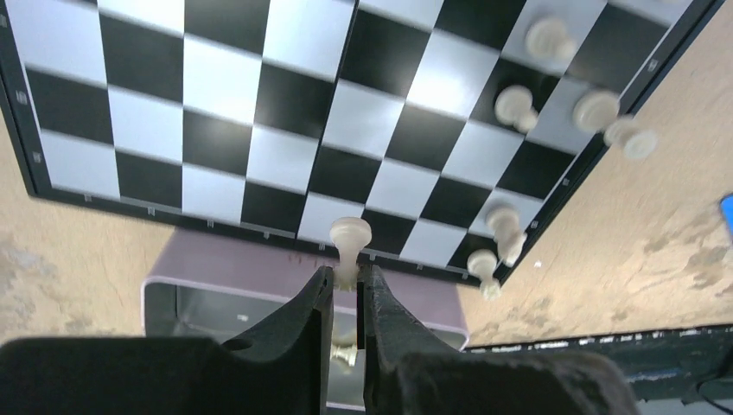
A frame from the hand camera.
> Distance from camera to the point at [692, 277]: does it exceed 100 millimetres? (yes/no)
yes
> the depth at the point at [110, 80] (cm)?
15.9
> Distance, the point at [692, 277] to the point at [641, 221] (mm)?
86
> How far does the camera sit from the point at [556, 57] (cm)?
15.8
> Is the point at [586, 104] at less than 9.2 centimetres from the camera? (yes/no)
no
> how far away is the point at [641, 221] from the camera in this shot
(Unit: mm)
241
